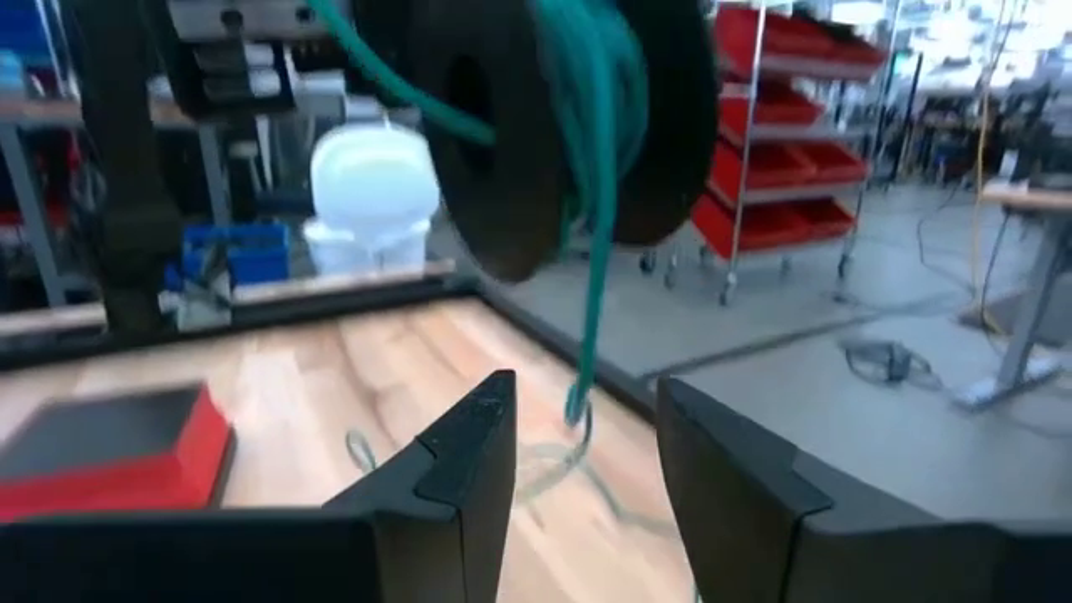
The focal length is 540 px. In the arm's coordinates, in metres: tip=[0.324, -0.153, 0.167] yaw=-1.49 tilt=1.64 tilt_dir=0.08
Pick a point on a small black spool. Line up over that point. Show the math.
Small black spool: pixel (505, 181)
Where the gripper would land: (590, 396)
Error right in the picture: about -0.017 m
Error up in the picture: about 0.013 m
Picture right, in the arm's axes = (cos(yaw), sin(yaw)) = (cos(-1.49), sin(-1.49)) = (0.081, -0.997)
Picture up, in the arm's axes = (-sin(yaw), cos(yaw)) = (0.997, 0.081)
Move = error right * picture right + error up * picture up = -0.017 * (0.081, -0.997) + 0.013 * (0.997, 0.081) = (0.012, 0.018) m
Target = tip + move = (0.324, -0.153) + (0.012, 0.018) = (0.336, -0.135) m
Distance to move = sqrt(0.012^2 + 0.018^2) = 0.022 m
Already lined up (within 0.02 m)? 0.022 >= 0.02, so no
